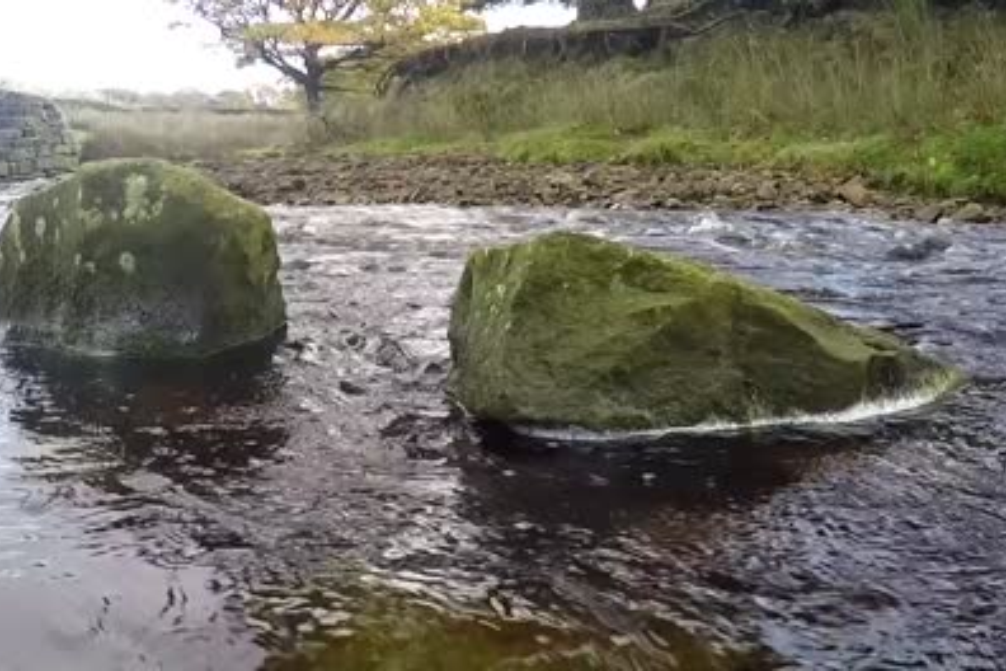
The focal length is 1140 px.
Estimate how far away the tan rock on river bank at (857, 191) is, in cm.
1051.6
